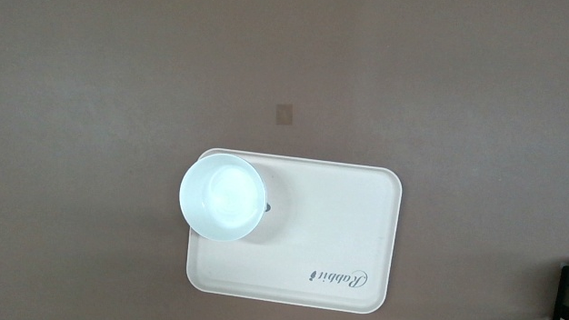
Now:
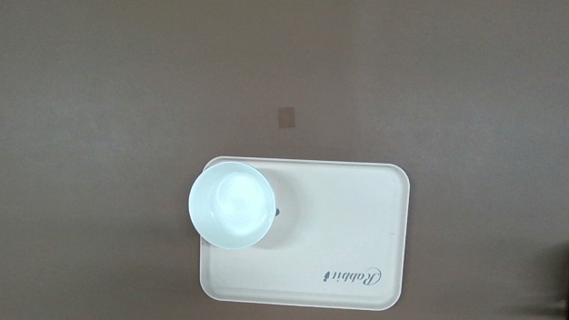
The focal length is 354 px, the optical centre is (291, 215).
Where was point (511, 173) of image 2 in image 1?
[504, 186]
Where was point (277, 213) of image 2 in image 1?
[268, 208]
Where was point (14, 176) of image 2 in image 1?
[9, 153]
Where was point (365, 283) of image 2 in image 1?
[351, 285]
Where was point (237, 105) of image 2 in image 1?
[236, 99]
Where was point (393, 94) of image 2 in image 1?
[392, 98]
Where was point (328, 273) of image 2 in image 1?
[315, 272]
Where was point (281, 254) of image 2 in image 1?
[269, 250]
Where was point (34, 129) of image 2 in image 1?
[33, 107]
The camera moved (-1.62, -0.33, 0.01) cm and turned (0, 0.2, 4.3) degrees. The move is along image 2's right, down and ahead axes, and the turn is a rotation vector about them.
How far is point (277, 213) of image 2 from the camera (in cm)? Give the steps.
Match in image 1: (268, 208)
Lens distortion: small
Without the rotation = (268, 208) rotated by (0, -0.2, -4.3) degrees = (266, 210)
Parallax in x = 266 - 277 = -11 px
Pixels from centre = 266 - 291 = -25 px
Depth = (focal length * move right - pixels from centre * move ahead) / parallax = (354 * (-1.62) - (-25) * 0.01) / (-11) = (-573.48 - (-0.25)) / (-11) = -573.23 / (-11) = 52.1 cm
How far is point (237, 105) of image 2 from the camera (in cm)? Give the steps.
Match in image 1: (236, 99)
Lens distortion: small
Without the rotation = (236, 99) rotated by (0, -0.2, -4.3) degrees = (226, 103)
Parallax in x = 226 - 237 = -11 px
Pixels from centre = 226 - 291 = -65 px
Depth = (focal length * move right - pixels from centre * move ahead) / parallax = (354 * (-1.62) - (-65) * 0.01) / (-11) = (-573.48 - (-0.65)) / (-11) = -572.83 / (-11) = 52.1 cm
